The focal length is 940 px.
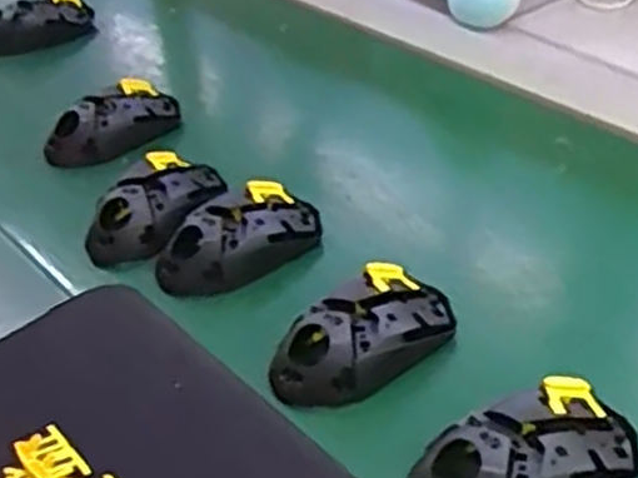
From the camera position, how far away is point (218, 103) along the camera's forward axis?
3.932 feet

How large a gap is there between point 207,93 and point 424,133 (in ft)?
1.015

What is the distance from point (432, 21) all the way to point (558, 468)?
0.607m

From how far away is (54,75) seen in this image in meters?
0.970

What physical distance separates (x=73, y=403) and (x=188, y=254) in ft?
0.430

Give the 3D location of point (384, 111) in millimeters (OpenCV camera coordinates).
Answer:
(74, -143, 1079)

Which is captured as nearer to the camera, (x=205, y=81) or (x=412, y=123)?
(x=412, y=123)

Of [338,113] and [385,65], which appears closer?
[385,65]

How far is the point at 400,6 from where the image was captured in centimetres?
99.2

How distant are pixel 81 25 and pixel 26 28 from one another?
5.6cm

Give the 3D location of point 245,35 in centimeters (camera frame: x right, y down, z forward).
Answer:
(-8.1, -22.4, 106.1)

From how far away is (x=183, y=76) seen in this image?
115.7cm

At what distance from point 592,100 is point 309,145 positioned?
45.4cm

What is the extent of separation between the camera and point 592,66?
0.850 metres

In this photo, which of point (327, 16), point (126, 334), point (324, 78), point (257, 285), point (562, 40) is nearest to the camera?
point (126, 334)

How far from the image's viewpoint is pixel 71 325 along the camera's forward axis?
0.577 meters

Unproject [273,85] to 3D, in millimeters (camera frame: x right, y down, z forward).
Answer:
(-55, -182, 1140)

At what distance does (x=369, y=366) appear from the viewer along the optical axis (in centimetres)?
52.6

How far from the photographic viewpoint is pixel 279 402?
52.4cm

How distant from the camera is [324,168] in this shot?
1180 mm

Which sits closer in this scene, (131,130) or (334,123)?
(131,130)

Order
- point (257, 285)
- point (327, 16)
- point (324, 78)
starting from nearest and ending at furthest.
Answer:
point (257, 285)
point (327, 16)
point (324, 78)

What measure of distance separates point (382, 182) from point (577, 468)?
0.696 meters
